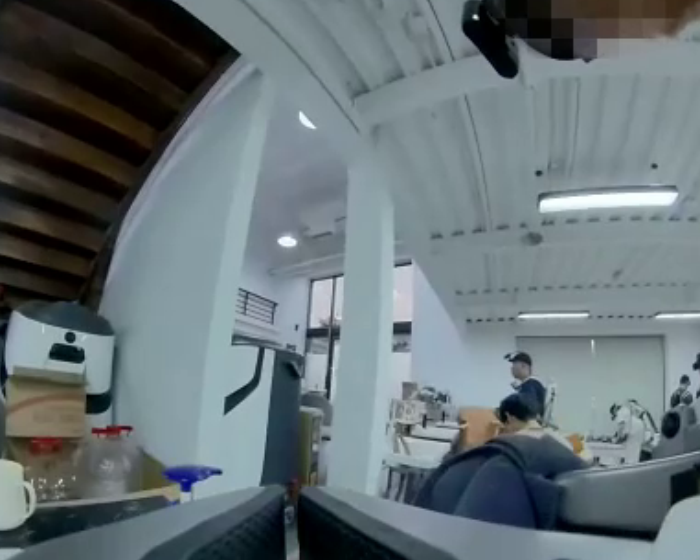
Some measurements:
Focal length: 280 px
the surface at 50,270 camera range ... 4.6 feet
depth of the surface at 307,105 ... 5.0 feet
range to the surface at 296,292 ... 23.7 feet
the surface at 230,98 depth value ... 4.9 feet
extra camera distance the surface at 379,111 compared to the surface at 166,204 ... 0.8 feet
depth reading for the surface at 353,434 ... 4.3 feet
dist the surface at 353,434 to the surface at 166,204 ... 5.5 feet
